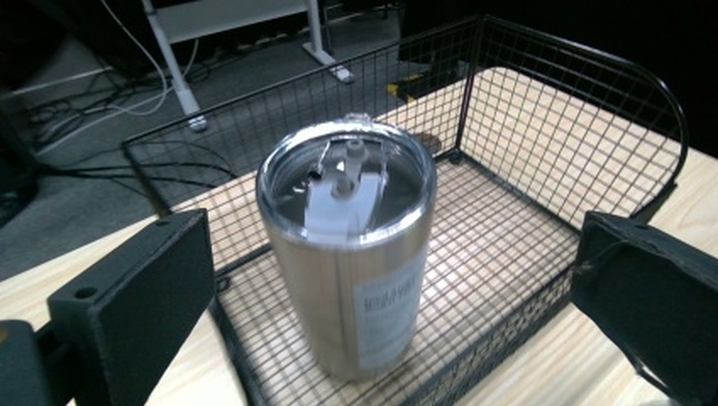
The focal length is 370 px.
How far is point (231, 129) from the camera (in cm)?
162.6
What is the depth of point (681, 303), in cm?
6.1
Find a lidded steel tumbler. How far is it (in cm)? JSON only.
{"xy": [353, 254], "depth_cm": 15.2}
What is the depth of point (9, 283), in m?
0.351
